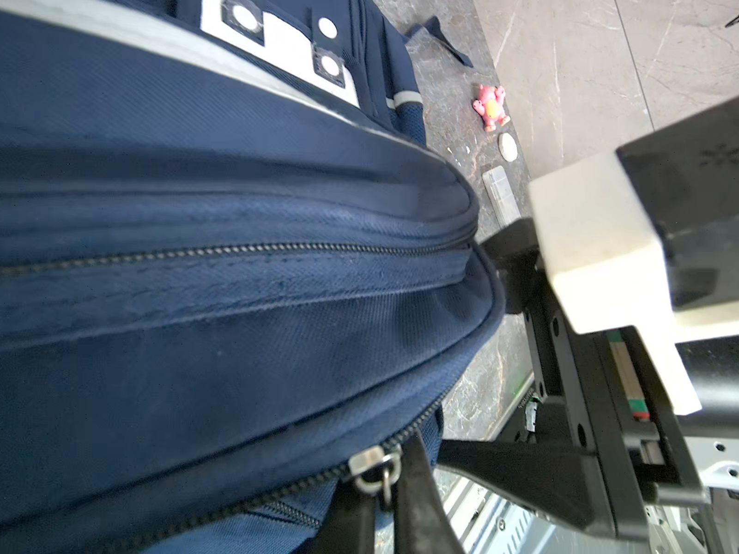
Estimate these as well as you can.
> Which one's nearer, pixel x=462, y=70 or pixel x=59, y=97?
pixel x=59, y=97
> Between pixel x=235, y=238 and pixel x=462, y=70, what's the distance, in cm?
52.7 centimetres
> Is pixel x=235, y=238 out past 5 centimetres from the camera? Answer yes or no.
yes
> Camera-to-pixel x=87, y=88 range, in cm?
8.1 centimetres
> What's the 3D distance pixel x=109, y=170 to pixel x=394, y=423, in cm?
9.4 centimetres
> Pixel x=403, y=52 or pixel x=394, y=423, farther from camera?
pixel x=403, y=52
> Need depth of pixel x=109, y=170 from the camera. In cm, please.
7.4 centimetres
